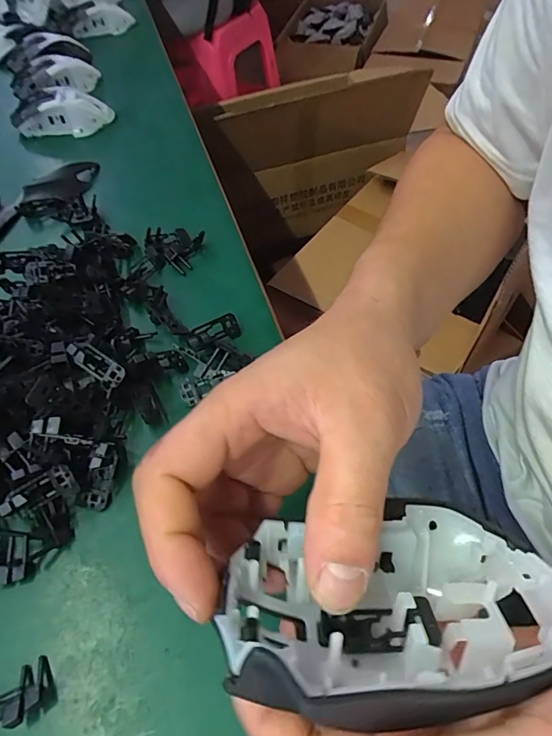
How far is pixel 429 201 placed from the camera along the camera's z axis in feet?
0.99

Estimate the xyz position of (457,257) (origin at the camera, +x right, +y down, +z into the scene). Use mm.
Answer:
(120, -72, 301)

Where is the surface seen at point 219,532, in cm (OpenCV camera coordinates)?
(-2.5, 7.1, 19.9)

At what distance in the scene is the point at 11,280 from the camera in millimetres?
367

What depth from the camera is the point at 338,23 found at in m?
1.70

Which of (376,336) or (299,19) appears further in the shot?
(299,19)

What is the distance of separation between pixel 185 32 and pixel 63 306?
3.862 ft

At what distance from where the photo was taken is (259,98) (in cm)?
117.2

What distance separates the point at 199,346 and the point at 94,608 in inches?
7.06

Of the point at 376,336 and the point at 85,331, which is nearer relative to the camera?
the point at 376,336

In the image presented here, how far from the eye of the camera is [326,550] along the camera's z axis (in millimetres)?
154

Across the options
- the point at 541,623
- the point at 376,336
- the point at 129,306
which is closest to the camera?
the point at 541,623

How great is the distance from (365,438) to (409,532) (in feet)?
0.15

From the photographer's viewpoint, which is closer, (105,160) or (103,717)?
(103,717)

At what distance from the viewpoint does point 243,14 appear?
4.100ft

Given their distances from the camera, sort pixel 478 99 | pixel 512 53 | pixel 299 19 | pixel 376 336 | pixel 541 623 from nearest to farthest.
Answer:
pixel 541 623
pixel 376 336
pixel 512 53
pixel 478 99
pixel 299 19

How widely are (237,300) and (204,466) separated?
238 mm

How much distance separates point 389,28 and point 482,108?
1.71 meters

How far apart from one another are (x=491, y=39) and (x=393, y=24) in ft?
5.71

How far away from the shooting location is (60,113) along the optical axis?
0.52 m

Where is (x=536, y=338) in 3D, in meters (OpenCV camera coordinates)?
(0.180, -0.020, 0.318)

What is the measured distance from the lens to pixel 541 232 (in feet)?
0.97

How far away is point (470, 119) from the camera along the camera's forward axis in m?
0.31
